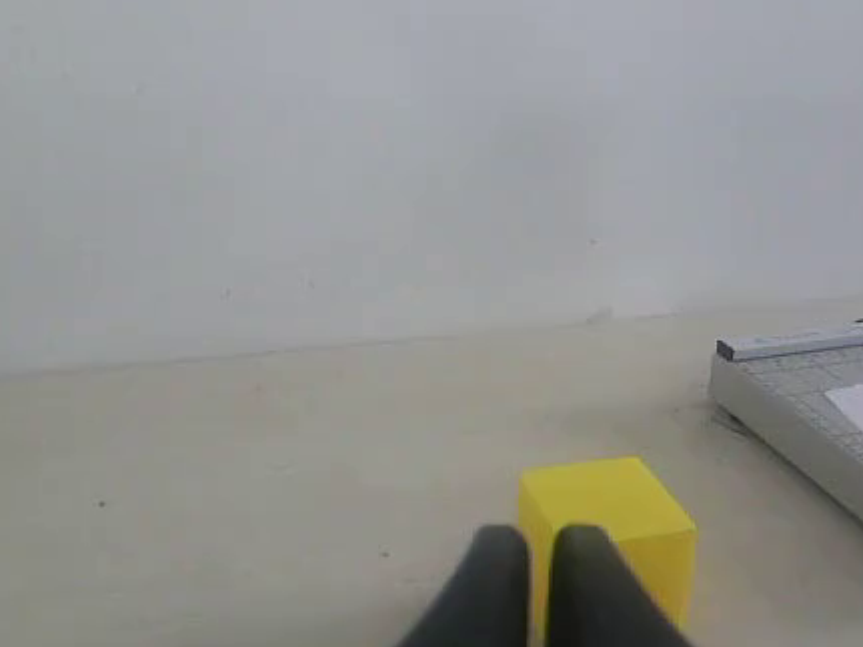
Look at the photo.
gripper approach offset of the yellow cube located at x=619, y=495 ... 27.4 cm
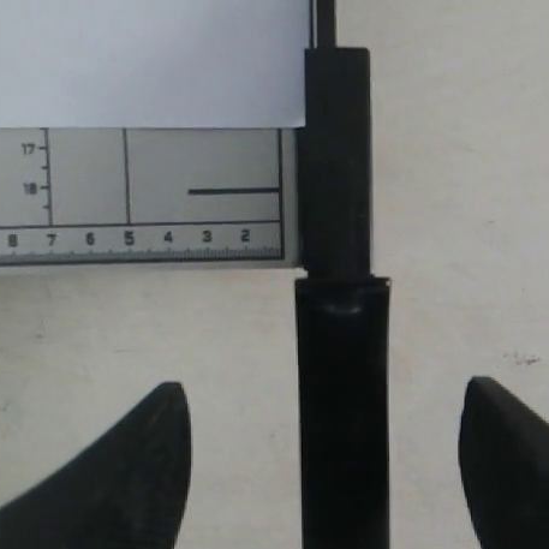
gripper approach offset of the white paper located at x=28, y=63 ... 5.9 cm
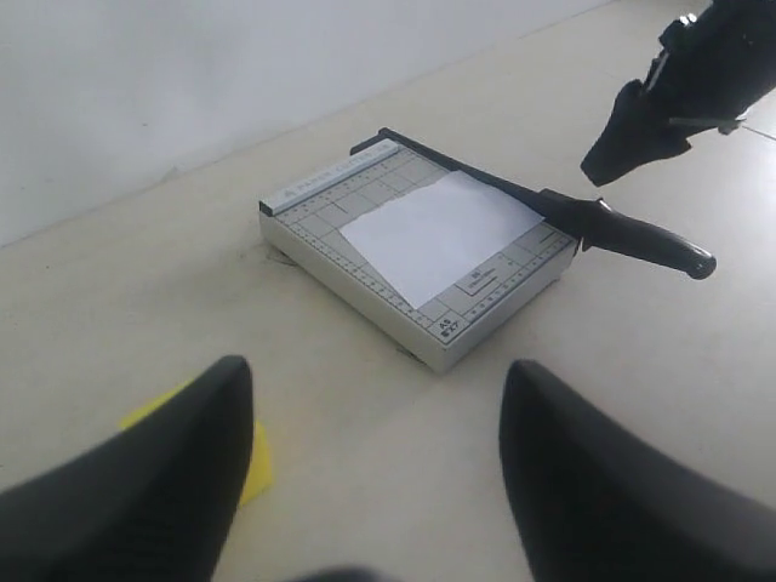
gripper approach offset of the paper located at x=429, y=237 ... 37.9 cm
